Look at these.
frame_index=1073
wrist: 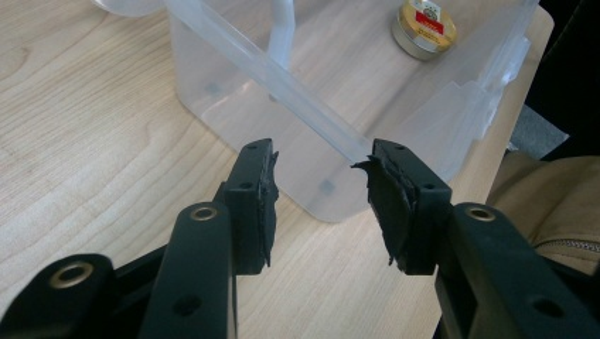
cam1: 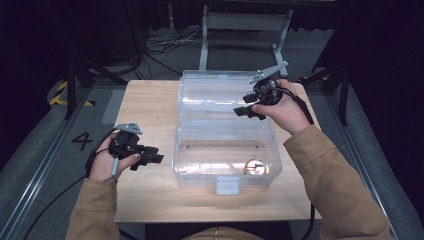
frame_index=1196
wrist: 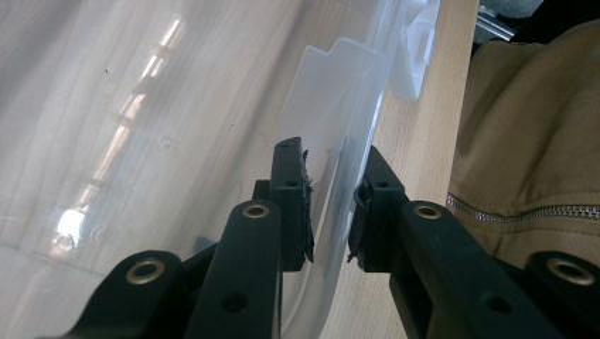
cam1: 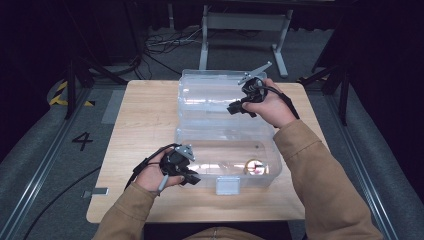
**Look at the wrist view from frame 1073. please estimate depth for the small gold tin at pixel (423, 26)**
32.4 centimeters

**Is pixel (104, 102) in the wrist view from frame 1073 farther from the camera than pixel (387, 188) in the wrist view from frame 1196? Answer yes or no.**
yes

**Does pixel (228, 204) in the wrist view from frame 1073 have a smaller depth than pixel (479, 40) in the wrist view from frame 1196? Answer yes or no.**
yes

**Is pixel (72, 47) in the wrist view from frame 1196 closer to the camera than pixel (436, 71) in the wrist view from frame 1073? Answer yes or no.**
yes

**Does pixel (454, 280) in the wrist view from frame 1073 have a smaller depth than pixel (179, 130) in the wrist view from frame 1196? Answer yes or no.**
yes

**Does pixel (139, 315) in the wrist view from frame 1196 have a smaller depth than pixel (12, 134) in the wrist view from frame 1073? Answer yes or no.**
yes

